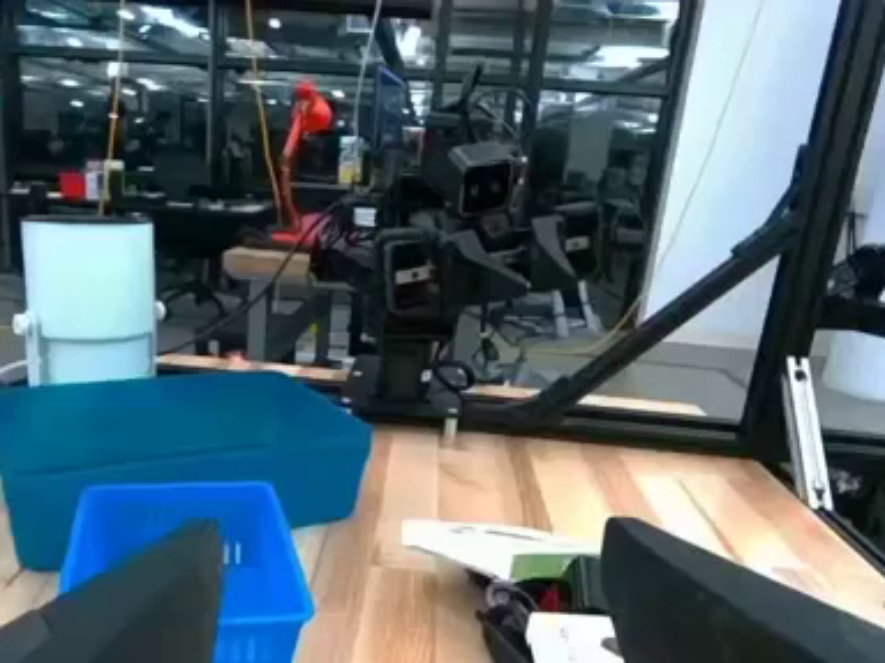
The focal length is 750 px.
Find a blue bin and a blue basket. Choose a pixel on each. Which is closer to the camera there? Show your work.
Blue bin: pixel (220, 426), depth ~ 67.1 cm
Blue basket: pixel (128, 516), depth ~ 45.2 cm
Compare the depths: 45.2 < 67.1
Closer to the camera: blue basket
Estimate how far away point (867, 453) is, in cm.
74.0
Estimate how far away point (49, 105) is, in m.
4.222
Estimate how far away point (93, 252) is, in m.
0.589
